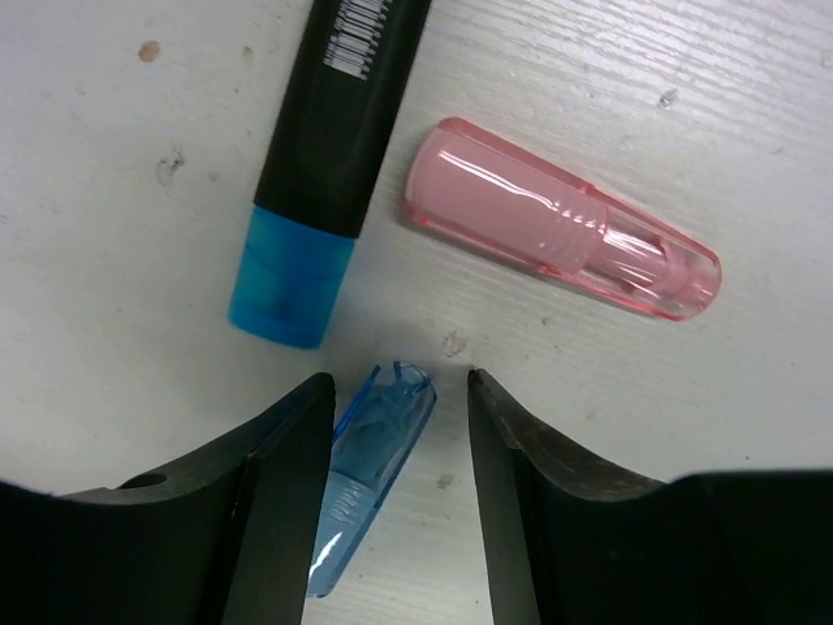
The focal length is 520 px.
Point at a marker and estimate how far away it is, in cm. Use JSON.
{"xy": [357, 51], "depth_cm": 11.4}
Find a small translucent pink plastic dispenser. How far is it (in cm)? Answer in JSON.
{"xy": [482, 192], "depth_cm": 12.0}
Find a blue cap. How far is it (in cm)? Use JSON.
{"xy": [293, 266], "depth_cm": 12.6}
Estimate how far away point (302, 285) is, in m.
0.128
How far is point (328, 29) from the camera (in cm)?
11.3
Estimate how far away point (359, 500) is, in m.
0.151
